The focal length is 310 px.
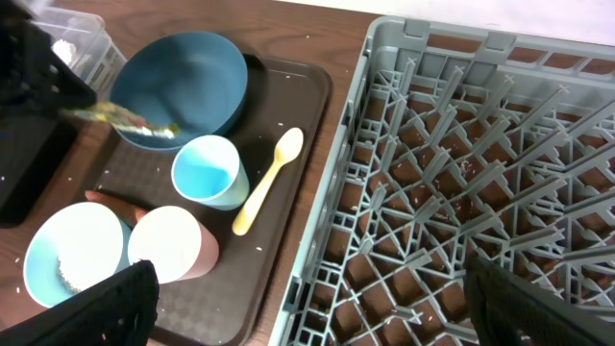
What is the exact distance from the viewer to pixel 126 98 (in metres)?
0.458

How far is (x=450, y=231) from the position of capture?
0.359 metres

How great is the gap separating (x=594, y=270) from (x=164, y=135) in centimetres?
53.0

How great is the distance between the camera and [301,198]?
40.1 cm

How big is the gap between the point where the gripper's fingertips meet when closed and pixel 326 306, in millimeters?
280

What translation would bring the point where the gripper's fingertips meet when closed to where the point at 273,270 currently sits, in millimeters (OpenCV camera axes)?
(-37, 83, 276)

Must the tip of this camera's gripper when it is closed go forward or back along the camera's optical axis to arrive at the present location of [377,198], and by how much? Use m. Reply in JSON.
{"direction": "forward", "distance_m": 0.270}

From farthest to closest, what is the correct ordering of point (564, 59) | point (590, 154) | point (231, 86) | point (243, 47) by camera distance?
point (243, 47) → point (231, 86) → point (564, 59) → point (590, 154)

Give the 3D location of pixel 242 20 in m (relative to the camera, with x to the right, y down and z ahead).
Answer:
(-0.107, -0.261, 0.539)

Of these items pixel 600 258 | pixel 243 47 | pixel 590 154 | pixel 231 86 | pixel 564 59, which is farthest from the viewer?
pixel 243 47

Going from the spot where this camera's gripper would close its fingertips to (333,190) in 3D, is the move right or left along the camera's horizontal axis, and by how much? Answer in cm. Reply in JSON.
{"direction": "right", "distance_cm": 3.3}

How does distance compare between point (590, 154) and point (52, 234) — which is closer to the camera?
point (590, 154)

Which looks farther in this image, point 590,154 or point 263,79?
point 263,79

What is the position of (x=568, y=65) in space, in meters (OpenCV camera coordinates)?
(0.319, -0.128, 0.373)

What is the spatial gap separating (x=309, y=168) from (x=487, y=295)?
0.336 m

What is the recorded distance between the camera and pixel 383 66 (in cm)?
44.1

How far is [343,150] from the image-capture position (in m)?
0.345

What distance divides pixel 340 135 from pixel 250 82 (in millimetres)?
225

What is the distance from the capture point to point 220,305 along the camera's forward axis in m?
0.363

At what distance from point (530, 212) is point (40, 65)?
0.533 meters

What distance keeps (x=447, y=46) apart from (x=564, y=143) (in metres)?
0.185

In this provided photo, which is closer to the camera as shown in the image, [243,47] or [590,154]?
[590,154]

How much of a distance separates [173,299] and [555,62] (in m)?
0.543

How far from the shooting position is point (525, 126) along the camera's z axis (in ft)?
1.285

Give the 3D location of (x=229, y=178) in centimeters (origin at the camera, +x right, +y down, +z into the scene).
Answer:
(-9.7, 0.9, 40.1)

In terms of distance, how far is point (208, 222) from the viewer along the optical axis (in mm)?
403

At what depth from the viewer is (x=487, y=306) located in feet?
0.276
